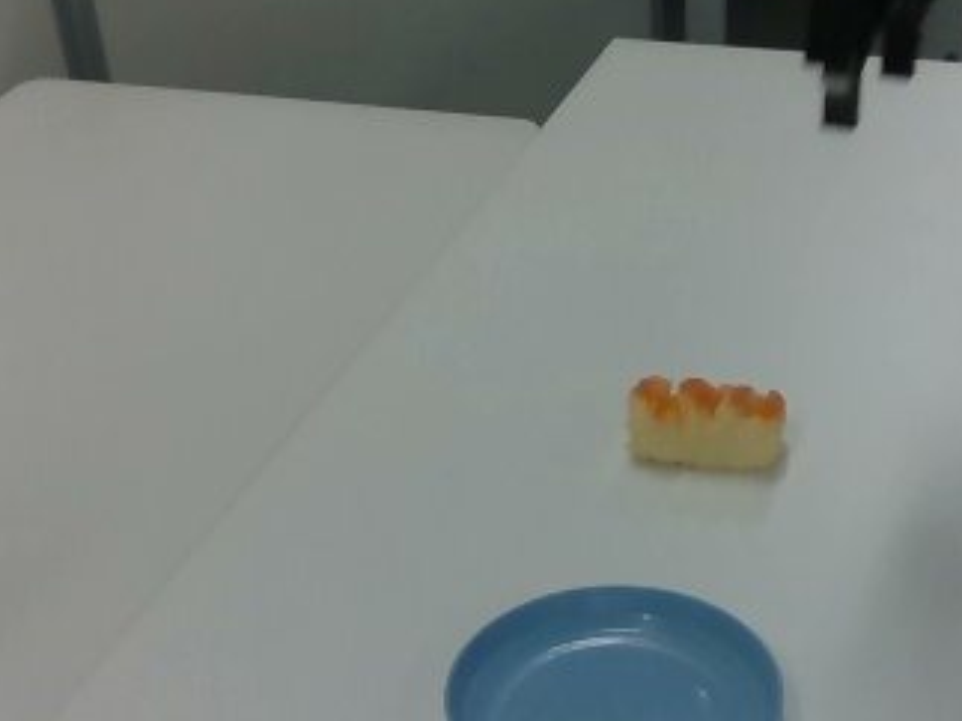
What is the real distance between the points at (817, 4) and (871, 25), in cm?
4.0
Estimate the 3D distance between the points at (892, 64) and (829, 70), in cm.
10.7
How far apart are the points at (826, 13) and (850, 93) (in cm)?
5.8
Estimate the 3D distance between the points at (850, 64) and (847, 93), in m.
0.029
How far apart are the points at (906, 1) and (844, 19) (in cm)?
12.2
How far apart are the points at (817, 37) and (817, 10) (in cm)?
1.6
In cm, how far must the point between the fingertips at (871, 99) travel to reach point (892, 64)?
4.4
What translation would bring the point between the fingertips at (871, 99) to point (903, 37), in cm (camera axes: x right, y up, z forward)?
2.3, 4.2, 1.4
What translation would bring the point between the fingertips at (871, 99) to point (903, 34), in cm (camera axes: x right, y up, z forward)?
2.3, 4.4, 1.3
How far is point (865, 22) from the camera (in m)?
1.053
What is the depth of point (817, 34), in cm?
104.2
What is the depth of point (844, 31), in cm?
103.0
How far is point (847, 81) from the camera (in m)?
1.062
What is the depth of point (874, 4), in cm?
106.1
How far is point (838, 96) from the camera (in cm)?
107.0
